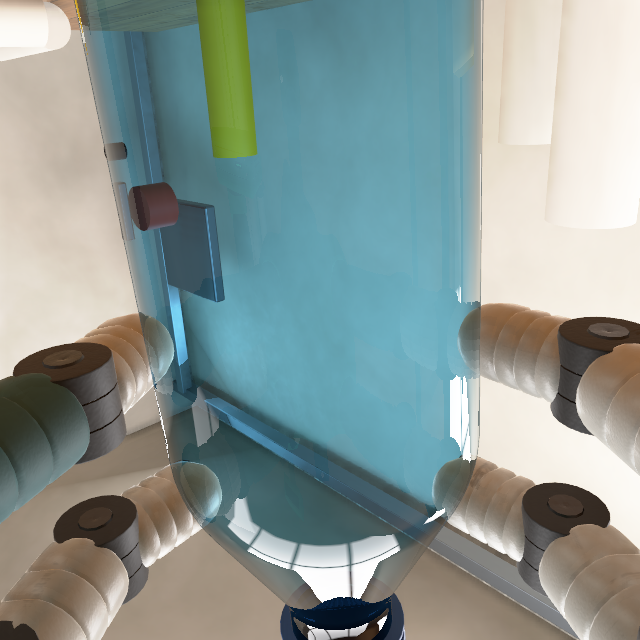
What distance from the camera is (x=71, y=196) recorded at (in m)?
2.24

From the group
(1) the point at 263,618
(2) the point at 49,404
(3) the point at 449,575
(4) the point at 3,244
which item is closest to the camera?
(2) the point at 49,404

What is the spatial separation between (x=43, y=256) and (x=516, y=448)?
1.76 metres

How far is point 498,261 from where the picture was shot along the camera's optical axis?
142.8 centimetres

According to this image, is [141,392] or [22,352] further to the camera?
[22,352]

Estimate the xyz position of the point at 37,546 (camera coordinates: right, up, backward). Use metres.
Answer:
(-0.942, -0.755, -2.009)

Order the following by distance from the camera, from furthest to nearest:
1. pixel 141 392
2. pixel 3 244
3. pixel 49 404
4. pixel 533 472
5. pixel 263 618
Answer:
pixel 3 244 → pixel 263 618 → pixel 533 472 → pixel 141 392 → pixel 49 404

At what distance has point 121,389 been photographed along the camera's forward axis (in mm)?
109

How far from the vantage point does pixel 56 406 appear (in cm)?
9.4

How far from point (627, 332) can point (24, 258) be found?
2373 millimetres

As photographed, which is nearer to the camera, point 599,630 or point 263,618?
point 599,630

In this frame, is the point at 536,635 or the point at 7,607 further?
the point at 536,635

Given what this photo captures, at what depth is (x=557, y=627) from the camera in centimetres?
161.0

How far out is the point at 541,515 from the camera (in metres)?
0.12

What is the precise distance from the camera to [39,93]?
208.8 cm

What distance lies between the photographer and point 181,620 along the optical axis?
1.70m

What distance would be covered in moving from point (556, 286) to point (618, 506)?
20.70 inches

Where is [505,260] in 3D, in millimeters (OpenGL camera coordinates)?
(435, 140, -1413)

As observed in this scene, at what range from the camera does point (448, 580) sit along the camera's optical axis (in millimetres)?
1784

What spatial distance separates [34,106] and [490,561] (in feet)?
6.75

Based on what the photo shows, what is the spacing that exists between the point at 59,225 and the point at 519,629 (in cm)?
200.8

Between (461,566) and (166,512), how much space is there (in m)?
1.72

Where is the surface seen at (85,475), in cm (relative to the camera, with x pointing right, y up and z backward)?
(-92.4, -61.3, -237.5)
